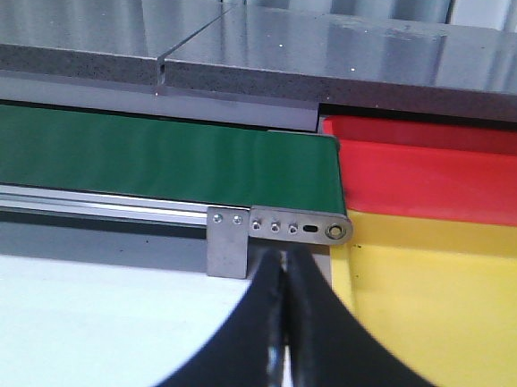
gripper has to go left to reach the yellow tray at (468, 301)?
(A) No
(B) Yes
A

Estimate the distance between the camera and the yellow tray.
(A) 20.5 inches
(B) 14.2 inches
B

Which vertical way does the arm shift, in its camera's picture, to aim straight at the yellow tray?
(A) down
(B) up
A

